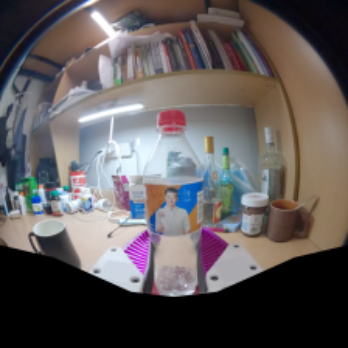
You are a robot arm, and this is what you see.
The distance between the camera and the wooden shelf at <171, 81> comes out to 0.349 m.
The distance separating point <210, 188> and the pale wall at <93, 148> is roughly 0.776 m.
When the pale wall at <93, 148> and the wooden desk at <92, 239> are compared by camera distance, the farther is the pale wall.
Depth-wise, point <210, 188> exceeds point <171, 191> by 0.309 m.
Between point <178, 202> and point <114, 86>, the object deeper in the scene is point <114, 86>.
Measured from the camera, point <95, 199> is 0.623 m away.
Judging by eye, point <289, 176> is 0.304 m from the camera.
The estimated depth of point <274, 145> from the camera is 0.360 m.
